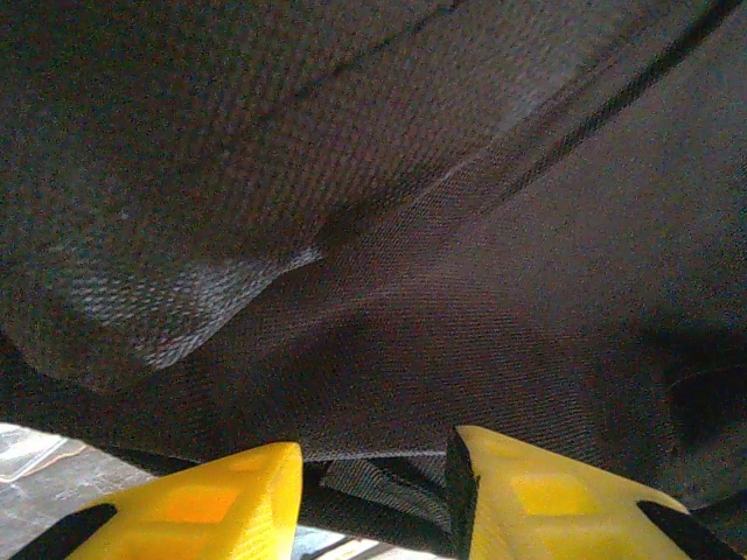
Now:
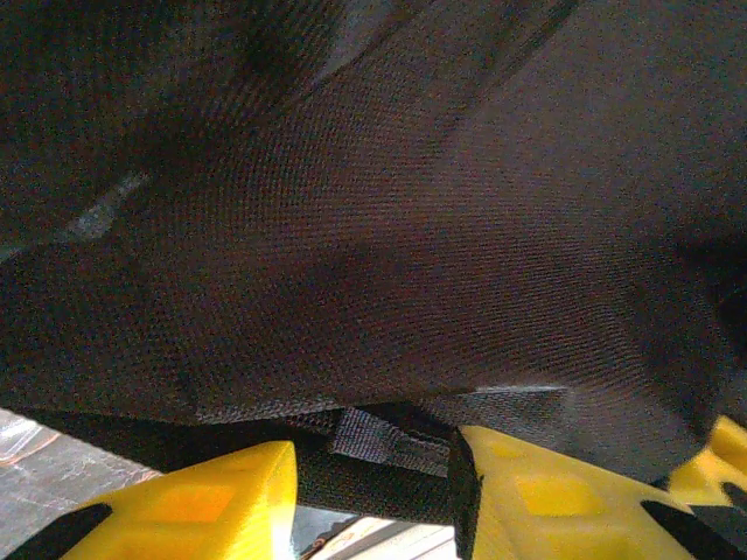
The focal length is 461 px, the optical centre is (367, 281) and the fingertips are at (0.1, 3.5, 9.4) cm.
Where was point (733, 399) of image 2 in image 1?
[676, 475]
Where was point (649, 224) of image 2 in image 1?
[619, 315]
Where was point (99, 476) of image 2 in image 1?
[89, 498]
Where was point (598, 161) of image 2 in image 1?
[580, 262]
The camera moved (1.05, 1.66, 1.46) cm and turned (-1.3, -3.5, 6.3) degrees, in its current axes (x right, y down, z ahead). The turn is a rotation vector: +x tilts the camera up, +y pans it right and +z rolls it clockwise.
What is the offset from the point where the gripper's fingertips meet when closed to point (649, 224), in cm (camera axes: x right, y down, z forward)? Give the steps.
Match in image 1: (619, 315)
Lens distortion: small
Without the rotation = (619, 315) rotated by (1.3, 3.5, -6.3) degrees = (658, 275)
Shift in y = 275 - 224 = 51 px
Pixels from centre = 275 - 281 = -6 px
Depth = (focal length * move down - pixels from centre * move ahead) / shift = (461 * 1.66 - (-6) * 1.46) / 51 = (765.26 - (-8.76)) / 51 = 774.02 / 51 = 15.2 cm
Right of the camera = (x - centre x) * depth / focal length = (649 - 367) * 15.2 / 461 = 9.3 cm
Down from the camera = (y - centre y) * depth / focal length = (224 - 281) * 15.2 / 461 = -1.9 cm
Offset = (right, down, depth) - fingertips = (9.3, -1.9, 15.2) - (0.1, 3.5, 9.4) = (9.2, -5.4, 5.8) cm
Would closing now pinch that exact spot? no
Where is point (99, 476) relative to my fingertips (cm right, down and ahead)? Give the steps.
Match in image 1: (89, 498)
Lens distortion: small
Without the rotation = (89, 498) rotated by (1.3, 3.5, -6.3) degrees = (152, 505)
Shift in x = 152 - 99 = 53 px
Pixels from centre = 152 - 367 = -215 px
Depth = (focal length * move right - pixels from centre * move ahead) / shift = (461 * 1.05 - (-215) * 1.46) / 53 = (484.05 - (-313.9)) / 53 = 797.95 / 53 = 15.1 cm
Right of the camera: about -8.9 cm
Down from the camera: about 6.5 cm
Offset = (right, down, depth) - fingertips = (-8.9, 6.5, 15.1) - (0.1, 3.5, 9.4) = (-9.0, 3.0, 5.7) cm
Would closing now pinch that exact spot? no
